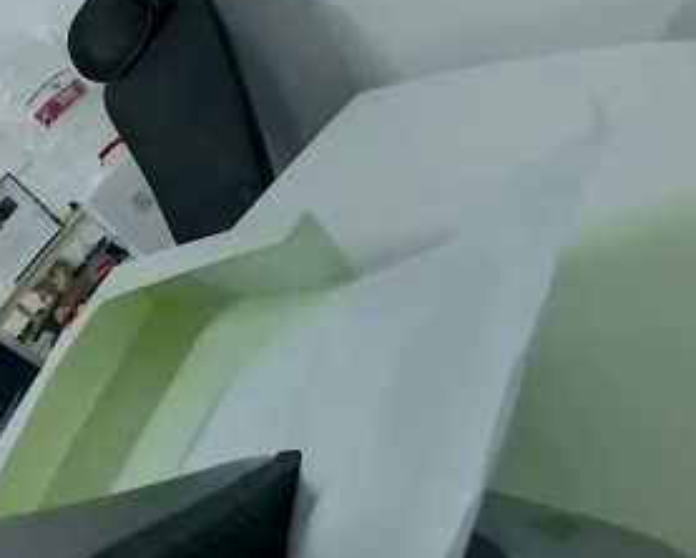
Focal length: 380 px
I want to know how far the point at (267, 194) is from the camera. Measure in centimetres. 38.6 cm
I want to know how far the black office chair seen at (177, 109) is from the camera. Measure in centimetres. 54.7 cm
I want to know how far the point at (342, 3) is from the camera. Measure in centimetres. 38.8 cm
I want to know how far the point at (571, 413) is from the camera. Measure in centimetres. 12.9 cm
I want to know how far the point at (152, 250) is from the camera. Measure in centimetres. 112.4 cm
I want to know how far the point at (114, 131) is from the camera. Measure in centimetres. 102.1 cm
